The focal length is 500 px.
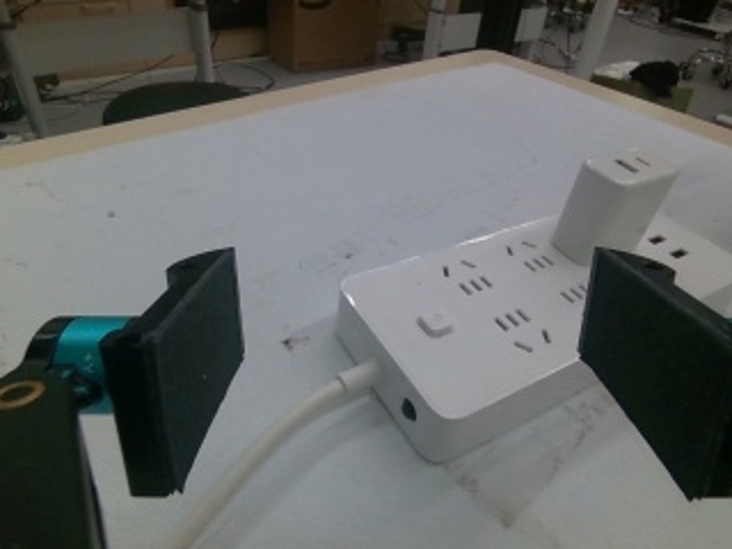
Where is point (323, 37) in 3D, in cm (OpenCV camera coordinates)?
(-22.4, -125.5, 262.4)

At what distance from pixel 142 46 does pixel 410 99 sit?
156.1 centimetres

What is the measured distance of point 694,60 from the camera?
124.62 inches

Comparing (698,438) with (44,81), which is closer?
(698,438)

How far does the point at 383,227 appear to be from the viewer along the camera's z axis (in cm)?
31.9

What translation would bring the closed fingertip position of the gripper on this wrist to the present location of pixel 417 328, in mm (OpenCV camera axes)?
(11, 15, 96)

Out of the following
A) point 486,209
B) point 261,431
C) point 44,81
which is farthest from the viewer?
point 44,81

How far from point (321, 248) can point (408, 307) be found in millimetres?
95

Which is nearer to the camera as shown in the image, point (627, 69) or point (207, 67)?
point (207, 67)

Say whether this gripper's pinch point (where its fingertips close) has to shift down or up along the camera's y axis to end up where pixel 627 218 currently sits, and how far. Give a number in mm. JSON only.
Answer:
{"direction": "up", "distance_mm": 35}

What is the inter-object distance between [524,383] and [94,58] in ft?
6.11

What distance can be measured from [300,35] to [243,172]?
2476 millimetres

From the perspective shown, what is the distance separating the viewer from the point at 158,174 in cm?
34.8

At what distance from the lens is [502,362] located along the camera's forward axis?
199 mm

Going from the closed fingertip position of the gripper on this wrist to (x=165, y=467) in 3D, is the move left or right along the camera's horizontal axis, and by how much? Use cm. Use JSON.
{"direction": "left", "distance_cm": 3.9}

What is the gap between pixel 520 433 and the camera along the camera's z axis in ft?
0.68

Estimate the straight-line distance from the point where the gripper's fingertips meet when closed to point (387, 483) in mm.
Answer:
102

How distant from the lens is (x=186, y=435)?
7.7cm

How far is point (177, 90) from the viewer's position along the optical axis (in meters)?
1.06

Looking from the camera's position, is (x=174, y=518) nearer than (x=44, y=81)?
Yes

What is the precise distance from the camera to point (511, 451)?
201mm

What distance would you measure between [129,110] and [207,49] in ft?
3.30

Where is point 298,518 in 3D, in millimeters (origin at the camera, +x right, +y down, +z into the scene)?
(-24, 85, 173)

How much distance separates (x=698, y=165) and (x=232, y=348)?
1.597ft

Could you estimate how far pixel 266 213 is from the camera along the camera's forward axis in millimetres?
320

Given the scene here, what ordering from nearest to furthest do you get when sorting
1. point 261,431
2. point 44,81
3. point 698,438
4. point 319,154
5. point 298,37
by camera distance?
point 698,438
point 261,431
point 319,154
point 44,81
point 298,37

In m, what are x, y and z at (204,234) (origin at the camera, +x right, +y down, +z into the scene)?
(-0.097, -0.024, 0.298)
